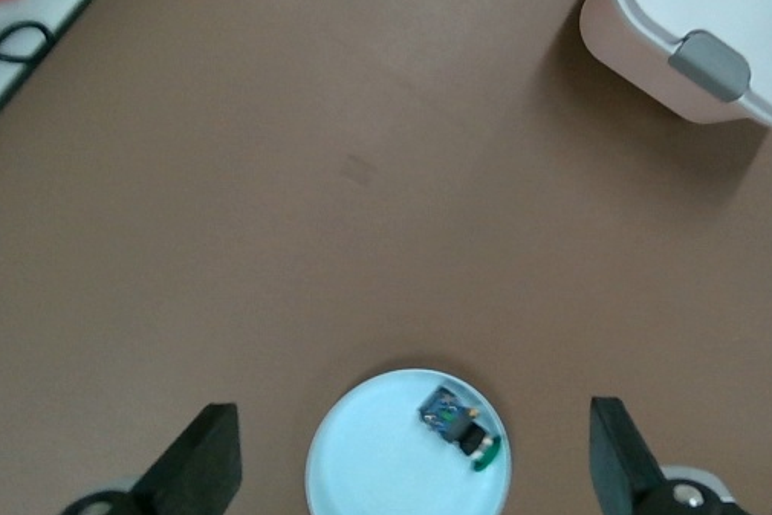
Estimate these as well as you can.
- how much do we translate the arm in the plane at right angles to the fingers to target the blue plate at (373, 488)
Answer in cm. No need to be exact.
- 7 cm to the left and 25 cm down
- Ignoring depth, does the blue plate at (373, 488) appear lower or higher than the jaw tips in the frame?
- lower
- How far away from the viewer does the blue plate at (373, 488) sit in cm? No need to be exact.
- ~55 cm
